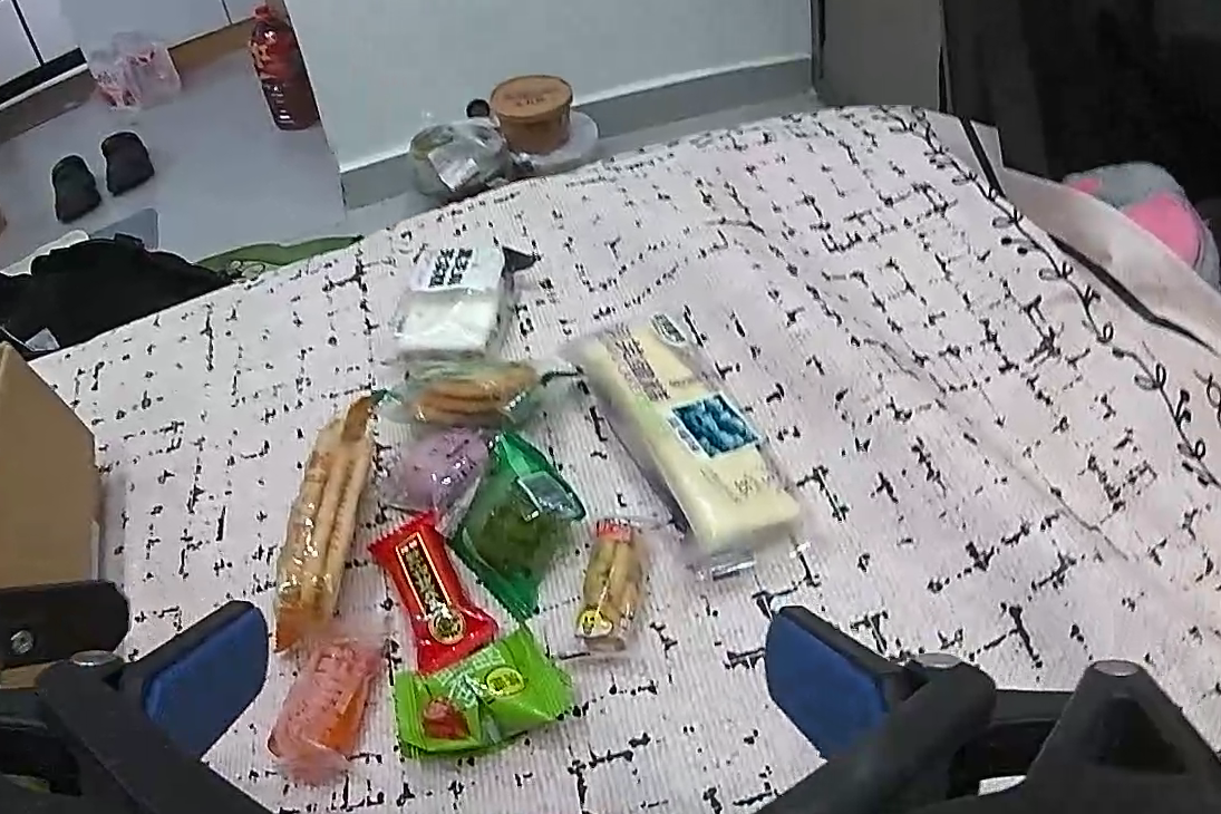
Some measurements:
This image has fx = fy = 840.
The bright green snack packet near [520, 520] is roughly 1.5 in across.
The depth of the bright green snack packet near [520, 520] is 11.9 in.
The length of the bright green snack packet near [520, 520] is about 2.2 in.
